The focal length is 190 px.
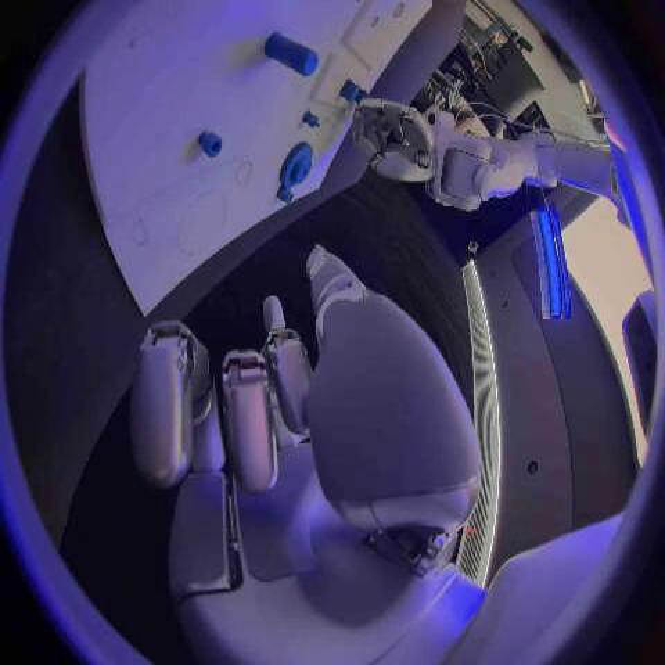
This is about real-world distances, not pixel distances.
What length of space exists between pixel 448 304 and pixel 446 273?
44.5 centimetres

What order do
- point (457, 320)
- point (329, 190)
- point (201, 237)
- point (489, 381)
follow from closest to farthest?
point (201, 237) < point (329, 190) < point (489, 381) < point (457, 320)

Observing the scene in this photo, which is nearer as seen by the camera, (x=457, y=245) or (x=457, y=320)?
(x=457, y=320)

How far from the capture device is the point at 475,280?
1932mm

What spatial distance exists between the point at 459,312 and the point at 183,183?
7.149 feet

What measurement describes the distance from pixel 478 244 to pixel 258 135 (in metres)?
3.024

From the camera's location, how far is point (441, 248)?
203.7 cm

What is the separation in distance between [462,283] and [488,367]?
3.881 feet

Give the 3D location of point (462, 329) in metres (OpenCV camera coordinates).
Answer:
(1.345, -0.030, 1.586)

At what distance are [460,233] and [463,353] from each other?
1.538m

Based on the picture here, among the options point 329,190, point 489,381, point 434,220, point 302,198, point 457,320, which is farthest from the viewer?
point 434,220

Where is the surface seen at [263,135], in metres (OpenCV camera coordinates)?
(-0.064, -0.161, 0.143)

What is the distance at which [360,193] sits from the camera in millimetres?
1418

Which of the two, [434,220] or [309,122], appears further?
[434,220]

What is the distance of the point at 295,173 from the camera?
0.750 feet

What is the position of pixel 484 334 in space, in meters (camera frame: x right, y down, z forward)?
(1.536, 0.014, 1.453)

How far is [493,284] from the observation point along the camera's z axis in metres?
1.625

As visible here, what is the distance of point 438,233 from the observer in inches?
85.98

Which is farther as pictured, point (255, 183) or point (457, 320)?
point (457, 320)

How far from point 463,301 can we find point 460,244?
2.628 feet

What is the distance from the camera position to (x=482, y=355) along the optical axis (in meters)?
1.360

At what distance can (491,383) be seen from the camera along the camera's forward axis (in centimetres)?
115.9

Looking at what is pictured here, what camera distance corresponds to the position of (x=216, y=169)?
126mm
